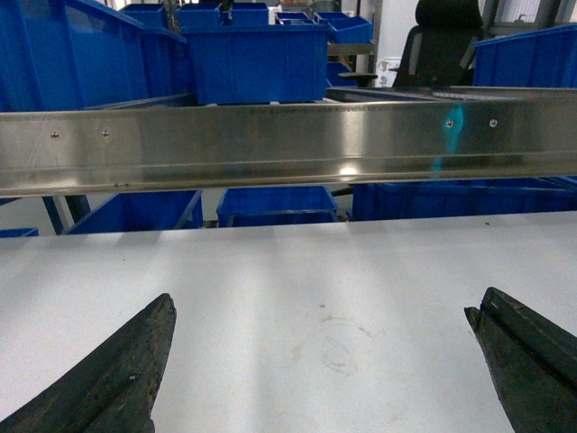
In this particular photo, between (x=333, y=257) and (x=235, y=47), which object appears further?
(x=235, y=47)

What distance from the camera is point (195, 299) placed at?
40.5cm

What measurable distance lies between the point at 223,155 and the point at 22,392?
11.80 inches

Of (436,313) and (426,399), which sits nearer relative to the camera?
(426,399)

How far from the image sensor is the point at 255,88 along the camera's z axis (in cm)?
87.5

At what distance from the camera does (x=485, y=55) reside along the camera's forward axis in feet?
3.86

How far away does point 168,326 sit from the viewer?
0.10 meters

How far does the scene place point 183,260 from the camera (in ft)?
1.54

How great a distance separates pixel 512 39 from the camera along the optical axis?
41.13 inches

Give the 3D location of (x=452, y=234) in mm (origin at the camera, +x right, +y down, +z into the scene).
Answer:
(221, 11, 518)

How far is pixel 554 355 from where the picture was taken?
76mm

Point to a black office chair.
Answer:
[446,41]

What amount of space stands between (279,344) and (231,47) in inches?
28.49

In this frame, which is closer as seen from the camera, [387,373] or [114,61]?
[387,373]

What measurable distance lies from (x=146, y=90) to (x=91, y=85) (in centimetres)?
22.7

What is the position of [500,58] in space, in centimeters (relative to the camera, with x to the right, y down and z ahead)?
(62.6, -51.8, 111.2)

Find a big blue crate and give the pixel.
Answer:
(257, 59)

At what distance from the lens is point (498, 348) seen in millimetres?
95

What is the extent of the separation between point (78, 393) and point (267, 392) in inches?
10.37
